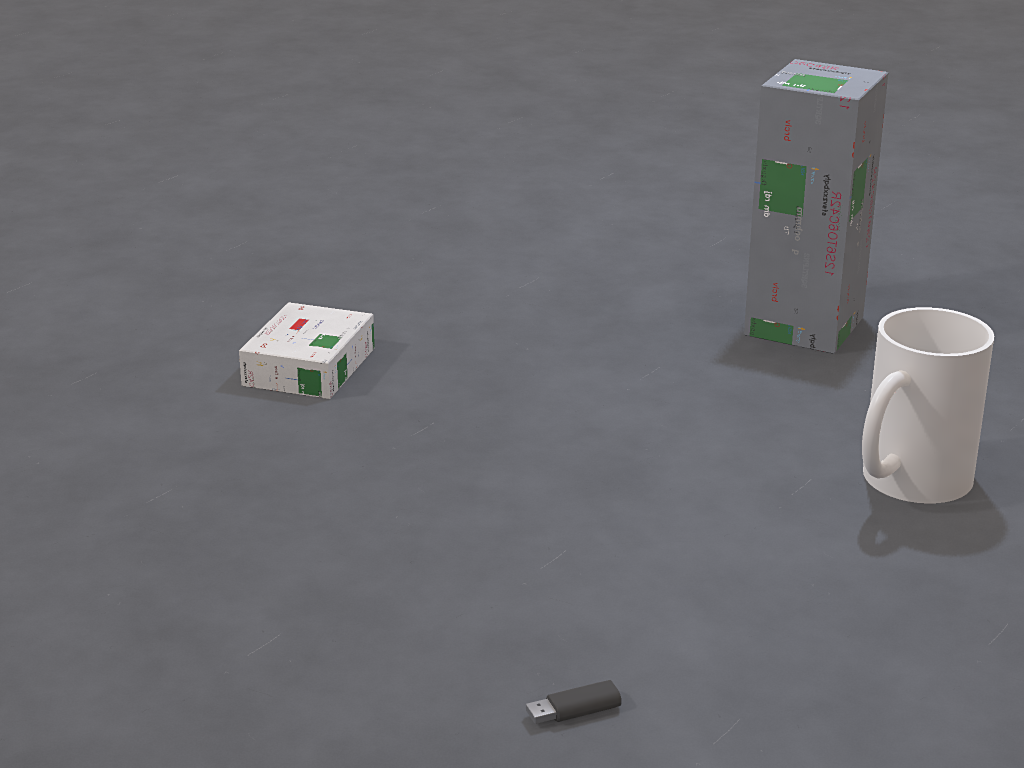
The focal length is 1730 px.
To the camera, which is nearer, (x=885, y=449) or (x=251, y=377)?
(x=885, y=449)

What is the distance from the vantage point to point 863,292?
1300 mm

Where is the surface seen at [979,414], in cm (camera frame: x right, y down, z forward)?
(28.6, 1.9, 106.1)

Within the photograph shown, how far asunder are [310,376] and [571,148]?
549 mm

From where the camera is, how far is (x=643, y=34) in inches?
78.97

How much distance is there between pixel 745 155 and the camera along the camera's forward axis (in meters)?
1.639

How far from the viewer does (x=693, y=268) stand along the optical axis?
1.400 m

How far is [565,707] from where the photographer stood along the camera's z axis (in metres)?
0.879

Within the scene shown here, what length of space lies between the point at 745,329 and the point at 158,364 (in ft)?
1.410

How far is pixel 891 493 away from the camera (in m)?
1.081

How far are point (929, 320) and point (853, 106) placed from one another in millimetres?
174

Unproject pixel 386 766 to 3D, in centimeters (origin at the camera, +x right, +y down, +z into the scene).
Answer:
(-6.2, 18.8, 85.2)

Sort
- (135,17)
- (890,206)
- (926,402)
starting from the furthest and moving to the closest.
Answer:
(135,17)
(890,206)
(926,402)

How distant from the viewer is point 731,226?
1.480 metres

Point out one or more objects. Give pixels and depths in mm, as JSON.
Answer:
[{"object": "USB stick", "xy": [575, 702], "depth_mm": 882}, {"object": "mug", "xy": [926, 404], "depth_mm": 1044}]

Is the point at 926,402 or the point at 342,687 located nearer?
the point at 342,687

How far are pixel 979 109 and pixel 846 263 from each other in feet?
1.999

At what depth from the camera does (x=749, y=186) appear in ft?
5.138
